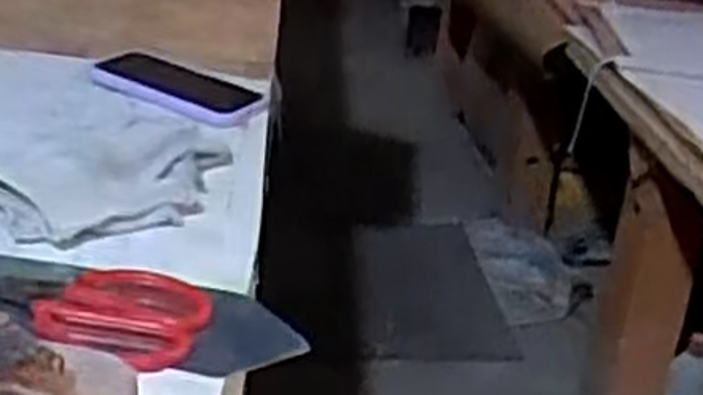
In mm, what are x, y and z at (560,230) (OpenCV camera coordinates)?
(410, 65, 2260)

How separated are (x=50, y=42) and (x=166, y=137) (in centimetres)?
40.9

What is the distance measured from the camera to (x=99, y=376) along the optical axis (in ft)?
1.692

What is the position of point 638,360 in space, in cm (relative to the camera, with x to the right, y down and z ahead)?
(43.8, 25.0, 175.9)

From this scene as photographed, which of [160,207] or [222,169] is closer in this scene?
[160,207]

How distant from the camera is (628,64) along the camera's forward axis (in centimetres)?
166.7

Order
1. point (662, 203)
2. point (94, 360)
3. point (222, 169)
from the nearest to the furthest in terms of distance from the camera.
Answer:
point (94, 360) < point (222, 169) < point (662, 203)

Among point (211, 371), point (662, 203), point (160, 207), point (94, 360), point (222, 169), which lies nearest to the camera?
point (94, 360)

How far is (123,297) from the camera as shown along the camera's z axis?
2.239 ft

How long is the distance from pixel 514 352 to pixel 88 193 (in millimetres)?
1348

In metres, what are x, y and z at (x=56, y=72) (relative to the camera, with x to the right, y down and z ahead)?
(-0.277, -0.117, 1.059)

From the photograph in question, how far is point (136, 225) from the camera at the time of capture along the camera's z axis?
77.2cm

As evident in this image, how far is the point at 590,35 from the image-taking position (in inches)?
69.91

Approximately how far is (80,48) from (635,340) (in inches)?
37.77

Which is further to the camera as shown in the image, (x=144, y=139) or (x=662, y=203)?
(x=662, y=203)

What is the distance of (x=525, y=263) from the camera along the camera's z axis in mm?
2166

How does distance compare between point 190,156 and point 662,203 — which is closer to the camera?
point 190,156

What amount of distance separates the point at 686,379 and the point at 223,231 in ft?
3.539

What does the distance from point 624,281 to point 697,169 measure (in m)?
0.332

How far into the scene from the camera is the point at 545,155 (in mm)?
2243

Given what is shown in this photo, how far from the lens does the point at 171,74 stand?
3.539 ft

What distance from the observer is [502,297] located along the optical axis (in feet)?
6.831

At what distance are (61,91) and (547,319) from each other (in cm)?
124.2
